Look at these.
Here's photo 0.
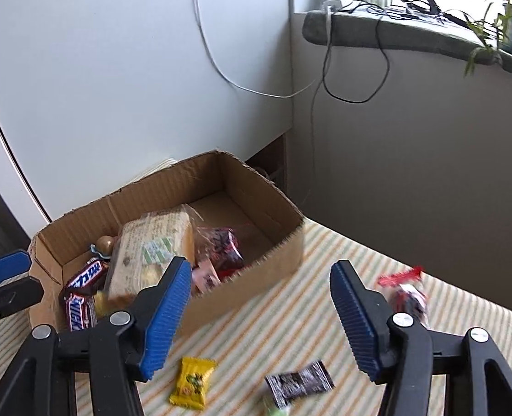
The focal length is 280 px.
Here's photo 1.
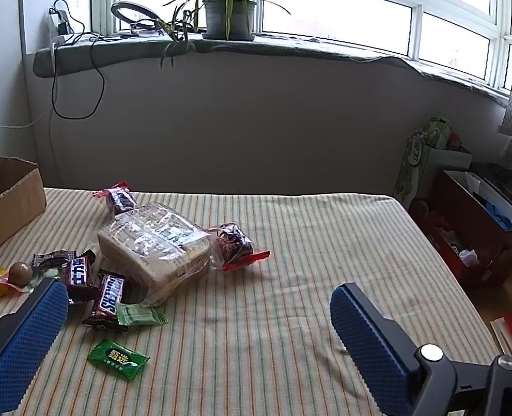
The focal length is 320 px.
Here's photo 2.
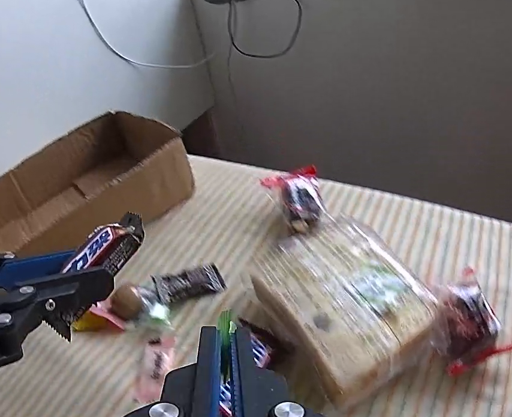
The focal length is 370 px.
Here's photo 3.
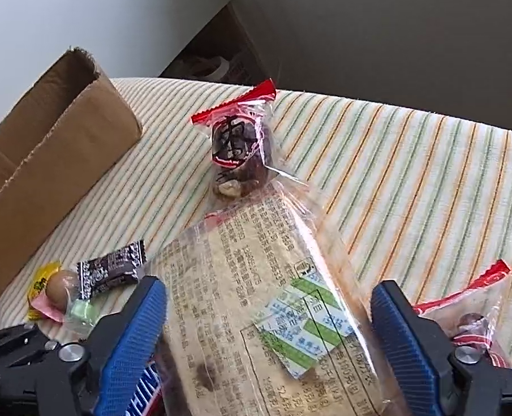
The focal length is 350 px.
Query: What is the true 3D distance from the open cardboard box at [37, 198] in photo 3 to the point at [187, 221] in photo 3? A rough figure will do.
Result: About 13 centimetres.
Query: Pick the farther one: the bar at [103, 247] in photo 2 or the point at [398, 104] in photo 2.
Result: The point at [398, 104] in photo 2.
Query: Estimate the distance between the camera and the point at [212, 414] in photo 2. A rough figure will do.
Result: About 7 centimetres.
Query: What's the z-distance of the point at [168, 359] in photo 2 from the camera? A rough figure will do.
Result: About 22 centimetres.
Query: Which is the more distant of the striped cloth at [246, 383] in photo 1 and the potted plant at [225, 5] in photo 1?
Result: The potted plant.
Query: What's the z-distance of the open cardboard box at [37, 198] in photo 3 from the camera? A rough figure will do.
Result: About 23 centimetres.
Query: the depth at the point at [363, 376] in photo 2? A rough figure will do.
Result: About 17 centimetres.
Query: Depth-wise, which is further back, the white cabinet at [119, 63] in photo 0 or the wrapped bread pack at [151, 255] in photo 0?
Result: The white cabinet.
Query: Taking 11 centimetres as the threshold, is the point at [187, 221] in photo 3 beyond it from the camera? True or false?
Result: True.
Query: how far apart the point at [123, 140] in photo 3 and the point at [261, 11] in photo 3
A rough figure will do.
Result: About 54 centimetres.
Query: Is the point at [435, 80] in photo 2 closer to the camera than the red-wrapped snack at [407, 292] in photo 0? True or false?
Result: False.
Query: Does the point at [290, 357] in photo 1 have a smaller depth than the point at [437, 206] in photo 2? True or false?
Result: True.
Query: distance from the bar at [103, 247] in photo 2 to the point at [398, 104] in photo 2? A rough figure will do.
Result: About 61 centimetres.
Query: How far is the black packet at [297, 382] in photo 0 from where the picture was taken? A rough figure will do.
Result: About 19 centimetres.
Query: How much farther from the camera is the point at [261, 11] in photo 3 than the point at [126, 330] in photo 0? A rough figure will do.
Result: 58 centimetres.
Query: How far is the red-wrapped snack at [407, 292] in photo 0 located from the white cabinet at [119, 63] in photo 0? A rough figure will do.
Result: About 44 centimetres.
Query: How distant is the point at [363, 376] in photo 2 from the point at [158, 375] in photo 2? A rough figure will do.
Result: About 13 centimetres.
